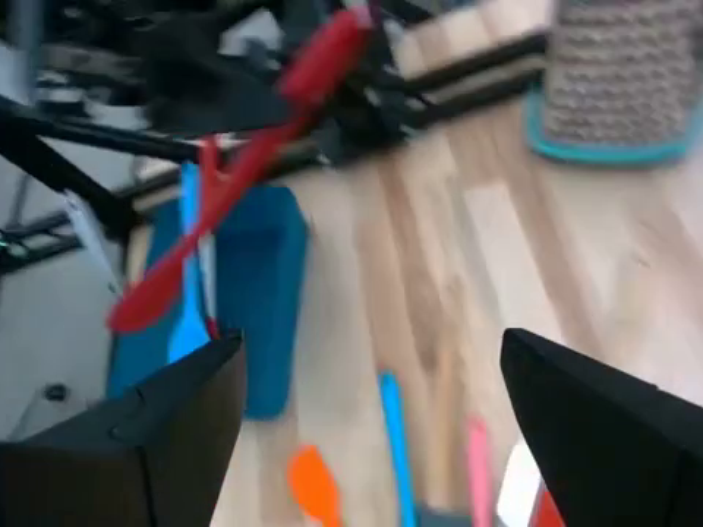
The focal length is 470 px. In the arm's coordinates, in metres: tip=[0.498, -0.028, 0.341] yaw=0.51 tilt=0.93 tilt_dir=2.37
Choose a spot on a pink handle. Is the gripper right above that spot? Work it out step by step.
Pink handle: pixel (478, 458)
Going straight down, the gripper lands at: (490, 481)
Gap right in the image ≈ -0.008 m
Gap up in the image ≈ 0.017 m
Image right, in the arm's axes = (cos(yaw), sin(yaw)) = (cos(0.51), sin(0.51)) = (0.873, 0.488)
Image up, in the arm's axes = (-sin(yaw), cos(yaw)) = (-0.488, 0.873)
Move = gap right * image right + gap up * image up = -0.008 * (0.873, 0.488) + 0.017 * (-0.488, 0.873) = (-0.015, 0.011) m
New position = tip + move = (0.498, -0.028) + (-0.015, 0.011) = (0.483, -0.017) m
Length of the move = sqrt((-0.015)^2 + 0.011^2) = 0.019 m
Lined up (within 0.02 m)? 0.019 < 0.02, so yes
